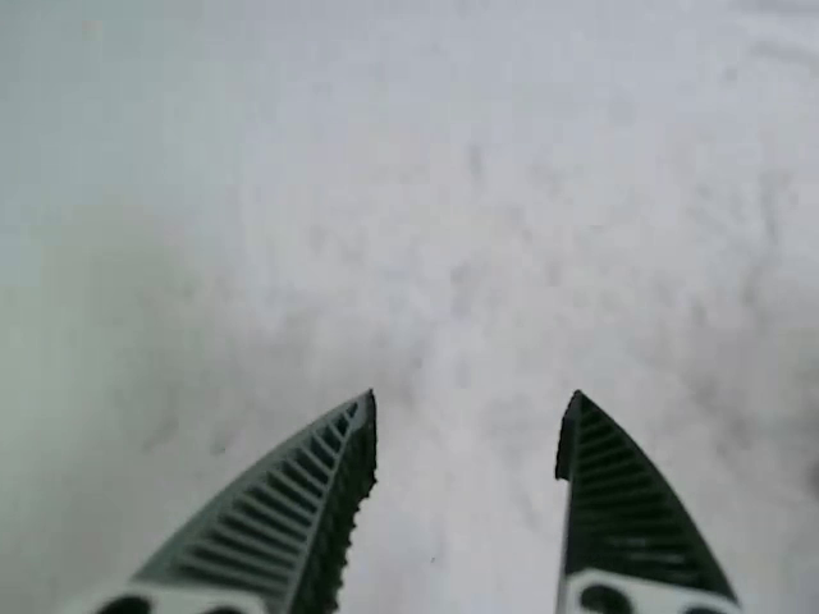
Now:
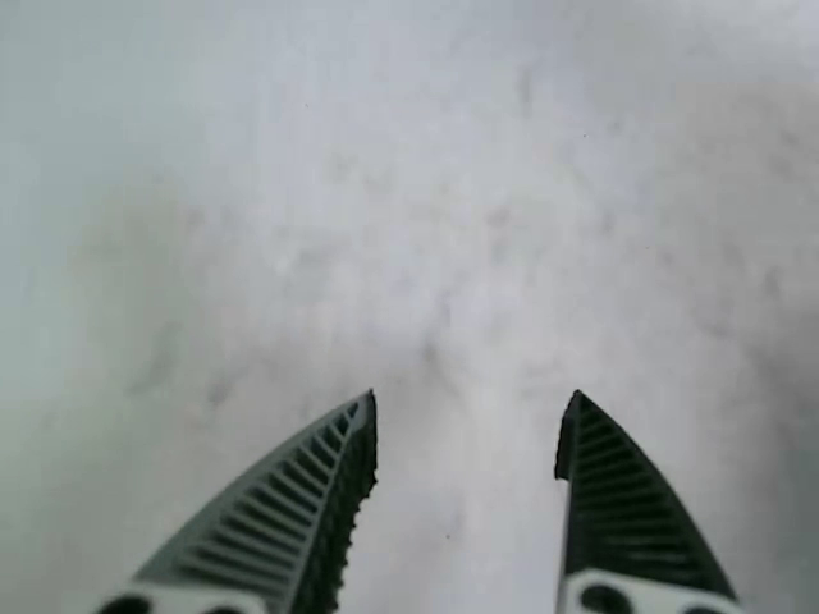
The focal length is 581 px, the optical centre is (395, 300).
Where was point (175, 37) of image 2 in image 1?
[162, 137]
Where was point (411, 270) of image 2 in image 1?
[379, 327]
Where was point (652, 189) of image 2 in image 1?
[578, 243]
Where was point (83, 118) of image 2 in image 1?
[85, 213]
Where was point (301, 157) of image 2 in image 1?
[277, 235]
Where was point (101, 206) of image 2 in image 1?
[106, 290]
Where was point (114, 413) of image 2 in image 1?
[128, 473]
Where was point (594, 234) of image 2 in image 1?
[532, 285]
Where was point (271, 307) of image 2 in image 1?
[260, 368]
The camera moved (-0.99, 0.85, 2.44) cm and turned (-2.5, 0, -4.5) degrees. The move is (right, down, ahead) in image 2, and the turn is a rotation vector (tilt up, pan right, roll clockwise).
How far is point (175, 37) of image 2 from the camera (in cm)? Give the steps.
Match in image 1: (162, 137)
Lens distortion: small
Corrected for the turn = (162, 137) rotated by (2.5, 0, 4.5) degrees = (173, 91)
Parallax in y = 91 - 37 = 54 px
Pixels from centre = 91 - 300 = -209 px
Depth = (focal length · move down - pixels from centre · move ahead) / parallax = (581 · 0.85 - (-209) · 2.44) / 54 = (493.85 - (-509.96)) / 54 = 1003.81 / 54 = 18.6 cm
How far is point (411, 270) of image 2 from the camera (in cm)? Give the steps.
Match in image 1: (379, 327)
Lens distortion: small
Corrected for the turn = (379, 327) rotated by (2.5, 0, 4.5) degrees = (378, 300)
Parallax in x = 378 - 411 = -33 px
Pixels from centre = 378 - 395 = -17 px
Depth = (focal length · move right - pixels from centre · move ahead) / parallax = (581 · (-0.99) - (-17) · 2.44) / (-33) = (-575.19 - (-41.48)) / (-33) = -533.71 / (-33) = 16.2 cm
